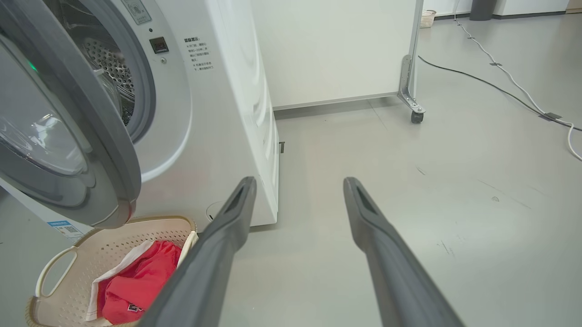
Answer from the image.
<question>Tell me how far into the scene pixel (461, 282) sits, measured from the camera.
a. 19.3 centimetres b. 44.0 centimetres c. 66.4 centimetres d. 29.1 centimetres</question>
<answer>b</answer>
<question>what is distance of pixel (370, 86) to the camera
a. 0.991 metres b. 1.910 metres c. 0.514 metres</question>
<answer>a</answer>
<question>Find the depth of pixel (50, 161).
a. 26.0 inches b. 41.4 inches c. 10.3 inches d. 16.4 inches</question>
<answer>d</answer>
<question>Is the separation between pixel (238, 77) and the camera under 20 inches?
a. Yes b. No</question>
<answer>a</answer>
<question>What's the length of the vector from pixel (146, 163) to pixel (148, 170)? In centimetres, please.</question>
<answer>1.9 centimetres</answer>
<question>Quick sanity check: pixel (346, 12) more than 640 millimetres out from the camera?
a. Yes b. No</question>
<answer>a</answer>
